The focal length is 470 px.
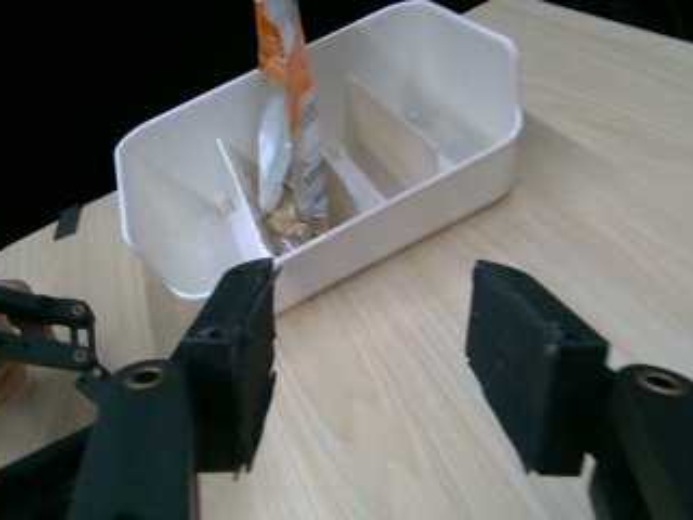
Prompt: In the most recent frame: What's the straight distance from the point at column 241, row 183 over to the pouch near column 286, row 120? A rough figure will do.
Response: Best guess: 60 millimetres.

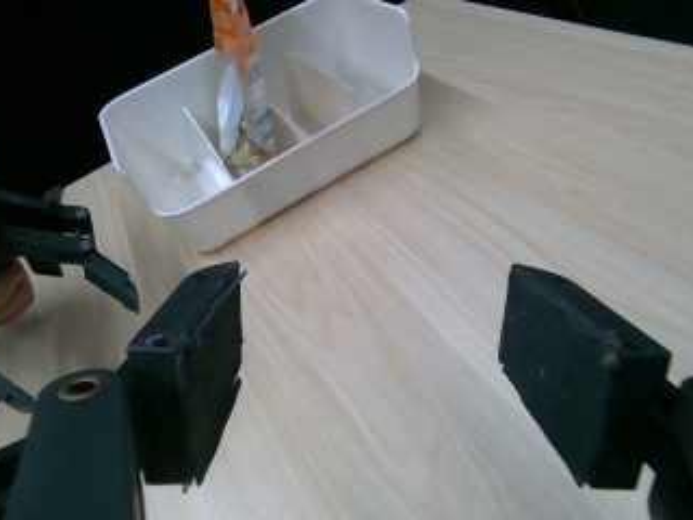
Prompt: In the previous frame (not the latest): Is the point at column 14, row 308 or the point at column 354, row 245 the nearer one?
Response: the point at column 14, row 308

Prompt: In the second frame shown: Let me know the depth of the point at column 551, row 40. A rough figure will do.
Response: Maybe 437 millimetres.

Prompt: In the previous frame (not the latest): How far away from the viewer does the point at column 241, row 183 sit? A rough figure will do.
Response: Close to 311 millimetres.

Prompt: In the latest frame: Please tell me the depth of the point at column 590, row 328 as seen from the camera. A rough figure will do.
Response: The camera is 74 millimetres from the point at column 590, row 328.

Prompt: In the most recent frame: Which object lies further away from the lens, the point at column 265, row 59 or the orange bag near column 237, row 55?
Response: That would be the point at column 265, row 59.

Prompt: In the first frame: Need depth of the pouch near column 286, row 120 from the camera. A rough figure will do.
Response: Roughly 274 millimetres.

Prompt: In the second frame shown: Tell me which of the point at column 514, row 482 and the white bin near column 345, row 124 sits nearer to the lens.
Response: Should be the point at column 514, row 482.

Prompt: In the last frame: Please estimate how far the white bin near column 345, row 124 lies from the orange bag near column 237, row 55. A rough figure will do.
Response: Just about 97 millimetres.

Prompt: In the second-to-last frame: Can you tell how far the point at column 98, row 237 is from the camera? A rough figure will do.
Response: 414 millimetres from the camera.

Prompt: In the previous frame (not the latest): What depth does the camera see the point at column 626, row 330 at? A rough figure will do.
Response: It's about 231 millimetres away.

